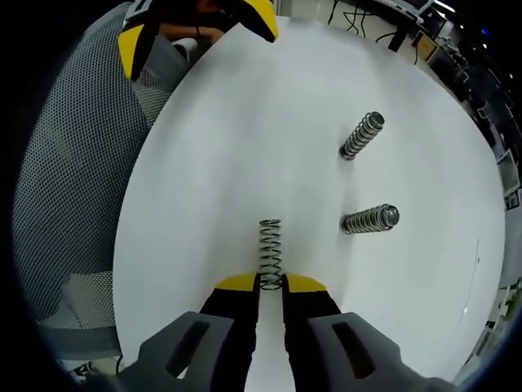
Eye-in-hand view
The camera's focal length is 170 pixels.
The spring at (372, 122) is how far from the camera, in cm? 9.4 centimeters
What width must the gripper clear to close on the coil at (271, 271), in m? 0.016 meters
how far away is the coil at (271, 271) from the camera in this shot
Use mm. 124 millimeters
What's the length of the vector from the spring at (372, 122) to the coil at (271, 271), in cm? 13.1 centimeters
